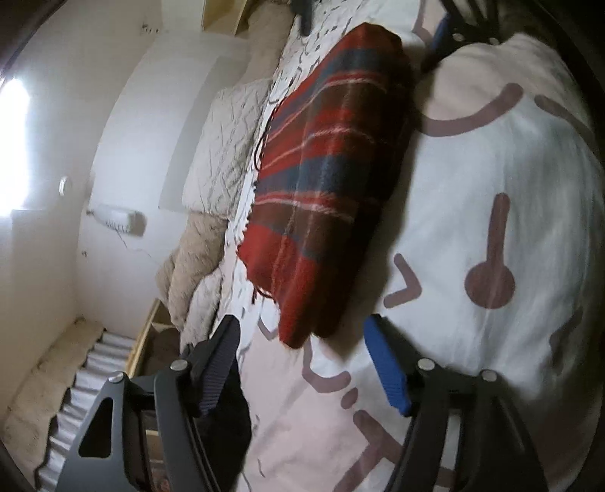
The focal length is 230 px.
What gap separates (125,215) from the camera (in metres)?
1.02

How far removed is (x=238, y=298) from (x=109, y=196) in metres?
1.28

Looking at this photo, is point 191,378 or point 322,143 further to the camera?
point 322,143

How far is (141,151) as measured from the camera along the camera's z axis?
108.1 centimetres

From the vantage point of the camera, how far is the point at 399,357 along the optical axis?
75 millimetres

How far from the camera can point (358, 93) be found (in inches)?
3.92

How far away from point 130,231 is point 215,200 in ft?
2.58

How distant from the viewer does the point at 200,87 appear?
3.688ft

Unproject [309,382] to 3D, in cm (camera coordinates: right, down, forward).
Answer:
(0.8, 9.1, 15.0)

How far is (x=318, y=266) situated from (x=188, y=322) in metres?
0.83

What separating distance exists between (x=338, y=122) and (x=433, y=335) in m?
0.11

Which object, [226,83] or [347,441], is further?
[226,83]

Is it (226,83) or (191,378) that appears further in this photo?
(226,83)

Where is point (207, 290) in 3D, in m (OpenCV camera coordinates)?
(-0.325, 0.115, 0.764)

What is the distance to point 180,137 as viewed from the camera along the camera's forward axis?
1.17 metres

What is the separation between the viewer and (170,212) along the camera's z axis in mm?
1244

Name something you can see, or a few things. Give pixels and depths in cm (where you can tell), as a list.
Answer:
- duvet [491,159]
- quilted pillow [223,144]: 83.6 cm
- fluffy beige cushion [193,260]: 86.0 cm
- plaid [324,177]: 11.2 cm

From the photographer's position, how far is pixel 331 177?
10.9 centimetres
